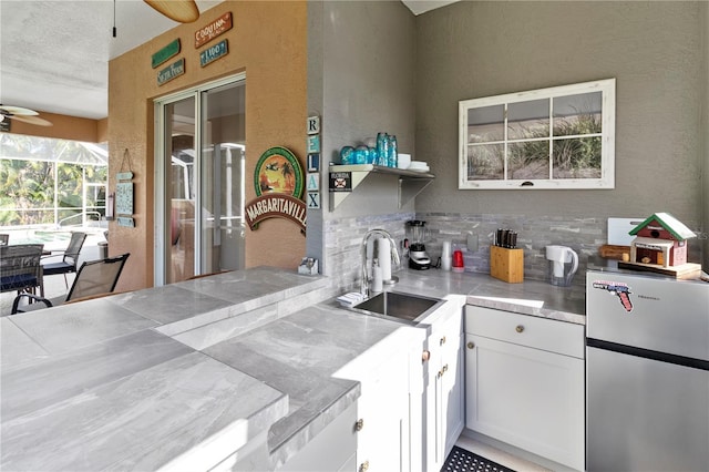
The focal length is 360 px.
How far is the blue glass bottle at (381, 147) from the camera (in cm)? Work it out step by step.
Opposite edges: (382, 132), (382, 166)
True size ≈ 20.1 cm
Apparent size = 166 - 132 = 34 px
Distance = focal length · true size / apparent size = 360 · 20.1 / 34 = 212.8 cm
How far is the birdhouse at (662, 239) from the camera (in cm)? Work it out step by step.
Opposite edges: (628, 234), (696, 235)
True size ≈ 33.1 cm
Apparent size = √((696 - 628)² + (235 - 234)²) = 68 px
Distance = focal length · true size / apparent size = 360 · 33.1 / 68 = 175.2 cm
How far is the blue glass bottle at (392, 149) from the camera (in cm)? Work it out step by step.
Opposite edges: (392, 134), (392, 168)
True size ≈ 19.9 cm
Apparent size = 168 - 134 = 34 px
Distance = focal length · true size / apparent size = 360 · 19.9 / 34 = 210.7 cm
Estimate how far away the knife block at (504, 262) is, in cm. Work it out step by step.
Opposite edges: (506, 248), (506, 282)
True size ≈ 22.8 cm
Apparent size = 282 - 248 = 34 px
Distance = focal length · true size / apparent size = 360 · 22.8 / 34 = 241.4 cm
